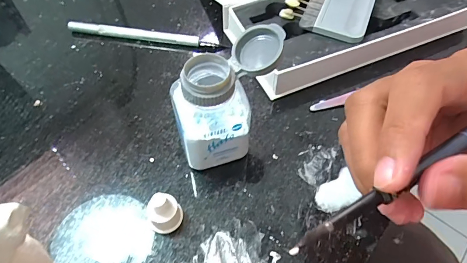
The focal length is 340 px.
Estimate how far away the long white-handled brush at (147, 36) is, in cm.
29.0
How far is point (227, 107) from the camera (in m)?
0.186
